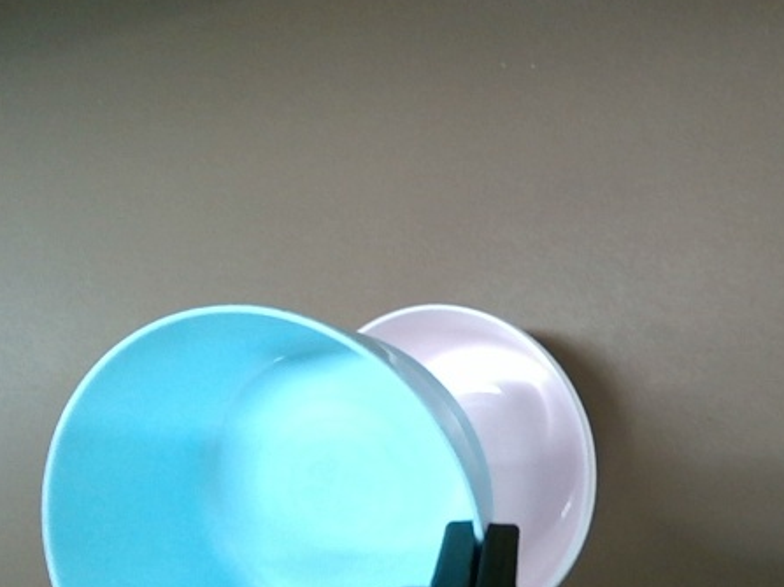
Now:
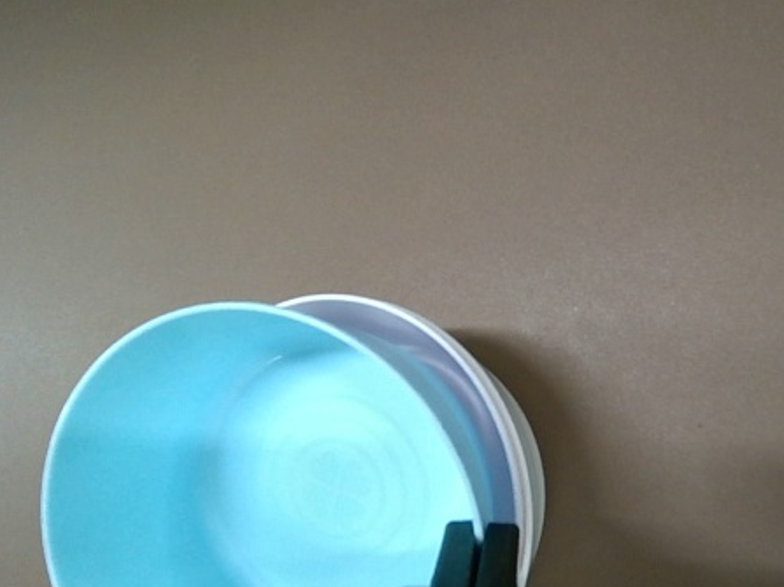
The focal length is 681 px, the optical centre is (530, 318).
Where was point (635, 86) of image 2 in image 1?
[661, 152]
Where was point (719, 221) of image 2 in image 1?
[727, 261]
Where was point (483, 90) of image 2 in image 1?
[537, 150]
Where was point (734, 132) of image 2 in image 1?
[739, 191]
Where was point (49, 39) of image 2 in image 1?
[159, 91]
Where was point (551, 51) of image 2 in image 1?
[593, 121]
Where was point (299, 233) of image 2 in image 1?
[382, 262]
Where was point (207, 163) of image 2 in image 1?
[301, 202]
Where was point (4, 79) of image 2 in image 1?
[118, 124]
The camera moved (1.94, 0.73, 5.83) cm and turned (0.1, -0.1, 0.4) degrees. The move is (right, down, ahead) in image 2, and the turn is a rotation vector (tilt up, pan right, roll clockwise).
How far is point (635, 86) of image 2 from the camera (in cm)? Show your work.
Match in image 1: (661, 152)
Lens distortion: small
Without the rotation = (661, 152) rotated by (-0.1, 0.1, -0.4) degrees = (661, 152)
Shift in y = 152 - 86 = 66 px
Pixels from centre = 152 - 318 = -166 px
Depth = (focal length * move down - pixels from centre * move ahead) / shift = (681 * 0.73 - (-166) * 5.83) / 66 = (497.13 - (-967.78)) / 66 = 1464.91 / 66 = 22.2 cm
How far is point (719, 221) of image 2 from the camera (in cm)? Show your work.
Match in image 1: (727, 261)
Lens distortion: small
Without the rotation = (727, 261) rotated by (-0.1, 0.1, -0.4) degrees = (728, 261)
Shift in y = 261 - 221 = 40 px
Pixels from centre = 261 - 318 = -57 px
Depth = (focal length * move down - pixels from centre * move ahead) / shift = (681 * 0.73 - (-57) * 5.83) / 40 = (497.13 - (-332.31)) / 40 = 829.44 / 40 = 20.7 cm
